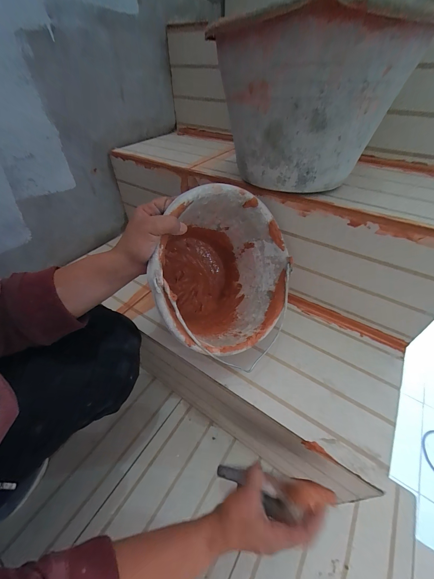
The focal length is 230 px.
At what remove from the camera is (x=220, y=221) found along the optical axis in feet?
1.417

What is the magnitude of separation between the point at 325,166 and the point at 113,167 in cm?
50.7

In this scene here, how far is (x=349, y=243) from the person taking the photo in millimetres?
385

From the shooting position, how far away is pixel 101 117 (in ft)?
1.809

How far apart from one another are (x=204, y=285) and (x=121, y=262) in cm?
22.8

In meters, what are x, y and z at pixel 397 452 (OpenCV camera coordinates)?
(0.923, 0.830, 1.194)

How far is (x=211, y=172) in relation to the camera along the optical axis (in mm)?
480

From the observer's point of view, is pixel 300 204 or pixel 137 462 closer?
pixel 300 204

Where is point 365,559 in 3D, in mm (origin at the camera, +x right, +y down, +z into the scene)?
(253, 462, 400)

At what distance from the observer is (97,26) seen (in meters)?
0.461

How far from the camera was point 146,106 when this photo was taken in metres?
0.645

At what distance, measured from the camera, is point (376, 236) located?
14.15 inches

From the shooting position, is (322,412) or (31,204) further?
(31,204)

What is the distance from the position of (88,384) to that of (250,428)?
29.2 centimetres

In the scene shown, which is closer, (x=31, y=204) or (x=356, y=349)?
(x=356, y=349)

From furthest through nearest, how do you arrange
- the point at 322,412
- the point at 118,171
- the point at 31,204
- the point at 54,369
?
the point at 118,171 > the point at 31,204 > the point at 322,412 > the point at 54,369

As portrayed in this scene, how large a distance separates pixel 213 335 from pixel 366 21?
0.417 metres

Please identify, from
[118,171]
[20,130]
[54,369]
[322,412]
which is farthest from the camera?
[118,171]

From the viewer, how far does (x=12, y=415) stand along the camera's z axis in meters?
0.218

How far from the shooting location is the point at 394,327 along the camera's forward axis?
16.92 inches

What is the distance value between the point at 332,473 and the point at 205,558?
203 millimetres

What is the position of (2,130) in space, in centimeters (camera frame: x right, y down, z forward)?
(-38.3, -28.3, 41.7)

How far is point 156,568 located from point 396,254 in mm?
496
